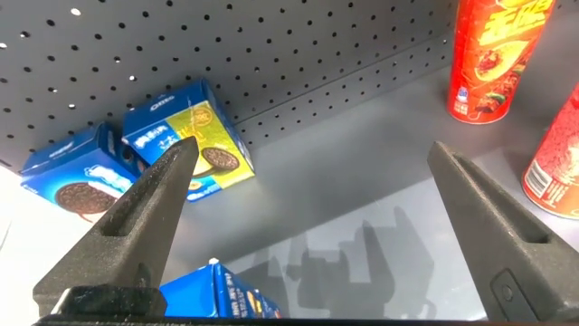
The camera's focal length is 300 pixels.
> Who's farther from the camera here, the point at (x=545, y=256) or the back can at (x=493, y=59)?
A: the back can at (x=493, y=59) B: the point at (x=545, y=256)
A
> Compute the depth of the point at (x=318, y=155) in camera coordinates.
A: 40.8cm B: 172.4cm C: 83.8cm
A
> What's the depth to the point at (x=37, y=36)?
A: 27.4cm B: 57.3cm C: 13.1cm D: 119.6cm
A
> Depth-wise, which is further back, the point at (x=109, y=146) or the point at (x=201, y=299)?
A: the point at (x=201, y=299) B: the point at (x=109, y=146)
B
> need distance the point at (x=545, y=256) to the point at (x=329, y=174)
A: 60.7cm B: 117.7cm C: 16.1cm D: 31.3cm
D
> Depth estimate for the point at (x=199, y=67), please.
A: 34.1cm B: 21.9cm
A
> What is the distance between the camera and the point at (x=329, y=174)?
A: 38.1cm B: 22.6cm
A
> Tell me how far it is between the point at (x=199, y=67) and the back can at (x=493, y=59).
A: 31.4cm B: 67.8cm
A
